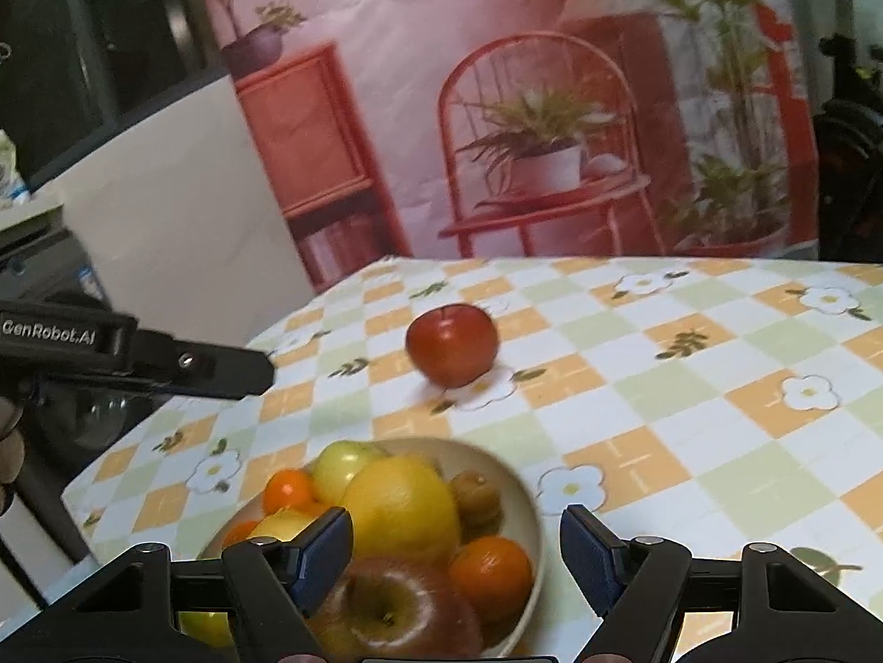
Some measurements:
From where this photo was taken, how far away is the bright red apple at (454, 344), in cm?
The bright red apple at (454, 344) has a depth from the camera of 37.1 cm.
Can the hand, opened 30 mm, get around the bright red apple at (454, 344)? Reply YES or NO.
NO
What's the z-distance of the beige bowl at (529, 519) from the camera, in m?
The camera is separated from the beige bowl at (529, 519) by 0.237 m.
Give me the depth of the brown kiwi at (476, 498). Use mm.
The camera sees the brown kiwi at (476, 498) at a depth of 253 mm.
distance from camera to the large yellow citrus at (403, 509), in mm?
In this image, the depth of the large yellow citrus at (403, 509) is roughly 225 mm.
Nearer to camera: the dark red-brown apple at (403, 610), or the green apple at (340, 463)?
In the depth comparison of the dark red-brown apple at (403, 610) and the green apple at (340, 463), the closer one is the dark red-brown apple.
